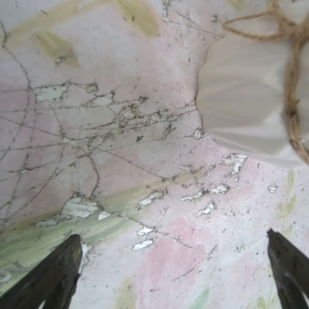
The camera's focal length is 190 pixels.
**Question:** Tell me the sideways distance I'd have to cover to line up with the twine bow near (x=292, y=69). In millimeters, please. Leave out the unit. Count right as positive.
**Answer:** 49

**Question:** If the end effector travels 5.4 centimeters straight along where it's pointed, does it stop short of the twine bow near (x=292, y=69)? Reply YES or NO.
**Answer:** NO

